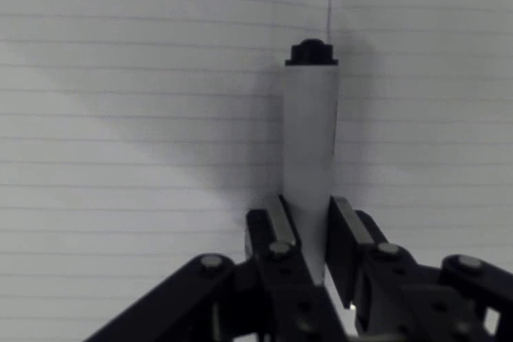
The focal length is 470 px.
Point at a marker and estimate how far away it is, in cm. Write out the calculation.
Position in the image: (310, 117)
Opposite edges: (281, 159), (333, 162)
Size in pixels = sqrt((333 - 281)^2 + (162 - 159)^2) = 52 px
Real size ≈ 1.7 cm
Distance from the camera = focal length * real size / size in pixels = 470 * 1.7 / 52 = 15.4 cm
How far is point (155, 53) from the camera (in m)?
0.163
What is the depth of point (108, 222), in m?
0.170
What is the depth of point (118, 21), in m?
0.161
